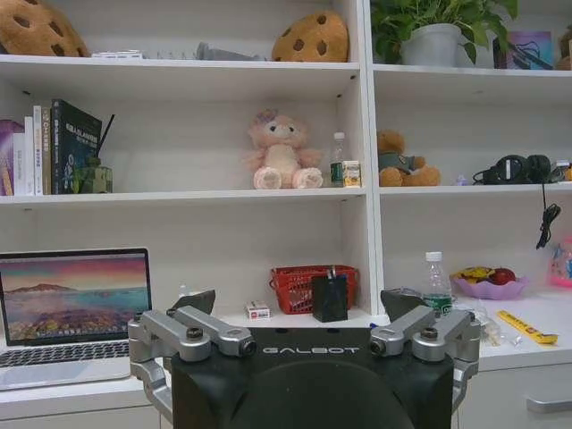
Query: For the point at (x=476, y=25) and the point at (x=293, y=262), which is farther from the camera?
Result: The point at (x=293, y=262)
Query: Depth estimate for the point at (x=511, y=110), please. [centimeters]
Result: 127.3 cm
Query: At what distance from the camera does the point at (x=546, y=290) appear in centimeters?
Result: 116.2 cm
Query: Depth to the point at (x=194, y=95), please. [centimeters]
Result: 107.8 cm
